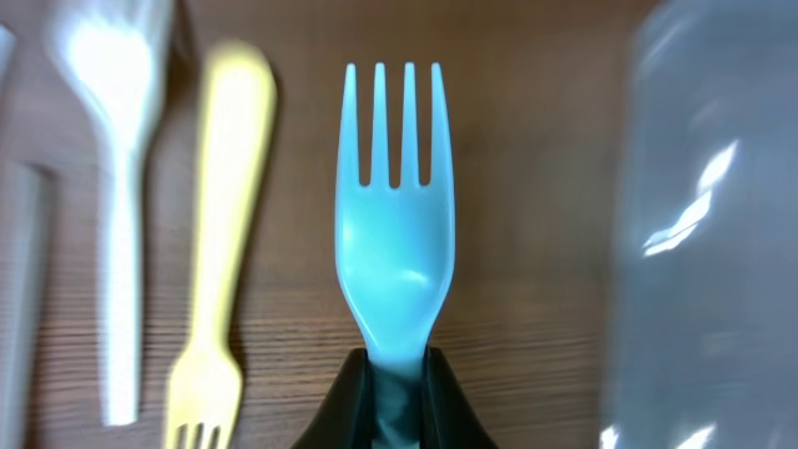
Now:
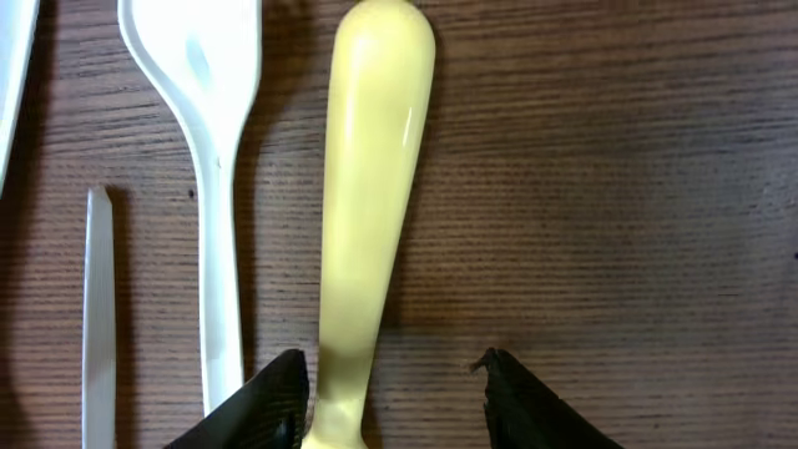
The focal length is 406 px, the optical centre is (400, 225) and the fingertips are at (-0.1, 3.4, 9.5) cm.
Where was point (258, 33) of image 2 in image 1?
[155, 63]
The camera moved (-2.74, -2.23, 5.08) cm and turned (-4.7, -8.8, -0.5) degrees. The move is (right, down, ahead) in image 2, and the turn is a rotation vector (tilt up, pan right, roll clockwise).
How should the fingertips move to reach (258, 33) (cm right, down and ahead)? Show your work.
In image 1: (155, 63)
Lens distortion: small, but there's too little parallax to triangulate reliably
Depth ≈ 8.8 cm
Right of the camera = (x − centre x) × depth ÷ focal length = (258 − 400) × 8.8 ÷ 406 = -3.1 cm
Down from the camera = (y − centre y) × depth ÷ focal length = (33 − 225) × 8.8 ÷ 406 = -4.2 cm
From the fingertips = (right, down, depth) − fingertips = (-3.1, -4.2, 8.8) − (-0.1, 3.4, 9.5) = (-3.0, -7.6, -0.7) cm
If I closed now, would that point be between the fingertips? no
